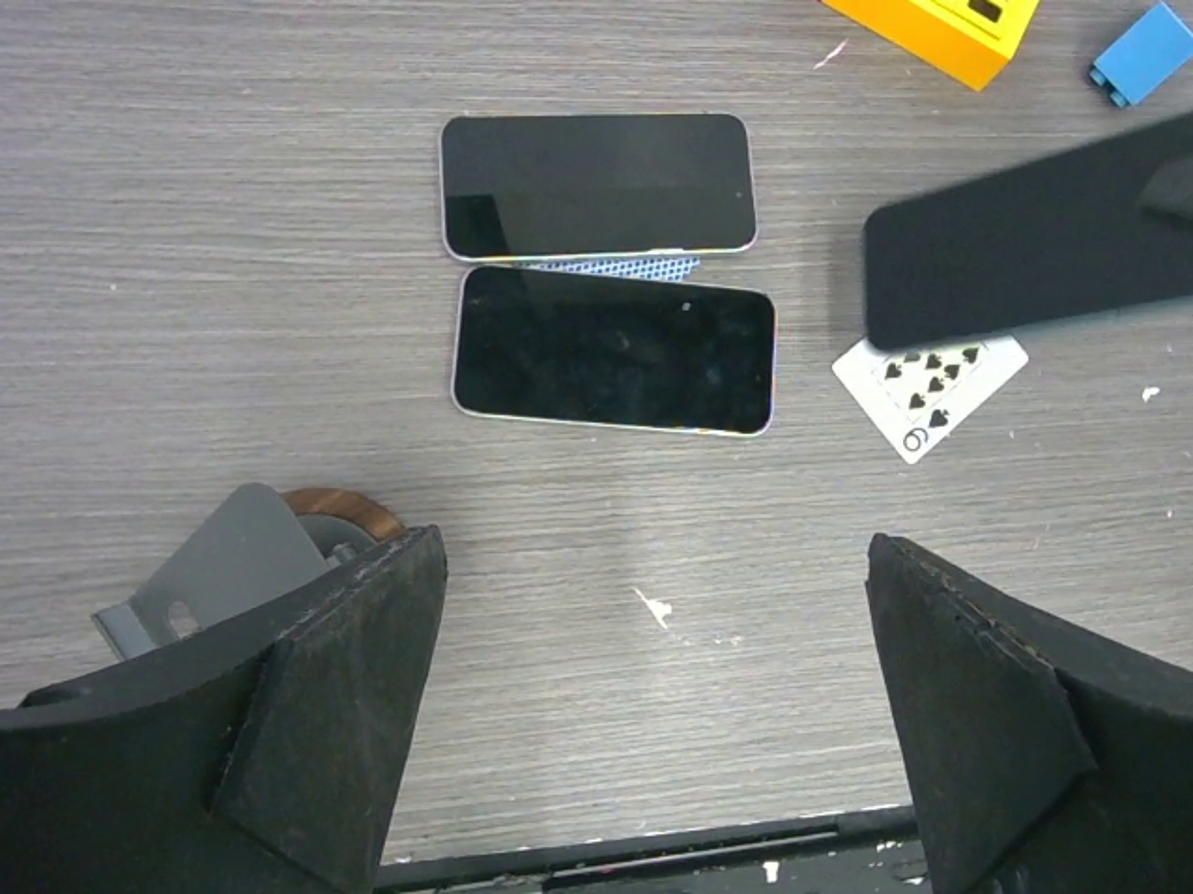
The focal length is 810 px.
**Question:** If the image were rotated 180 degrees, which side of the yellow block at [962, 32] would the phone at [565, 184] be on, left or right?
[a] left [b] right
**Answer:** [b]

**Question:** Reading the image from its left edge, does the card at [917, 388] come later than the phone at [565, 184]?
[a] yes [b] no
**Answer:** [a]

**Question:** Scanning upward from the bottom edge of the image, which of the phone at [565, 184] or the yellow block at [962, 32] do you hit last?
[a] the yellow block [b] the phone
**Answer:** [a]

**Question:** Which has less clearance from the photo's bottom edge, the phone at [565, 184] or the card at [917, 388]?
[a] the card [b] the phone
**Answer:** [a]

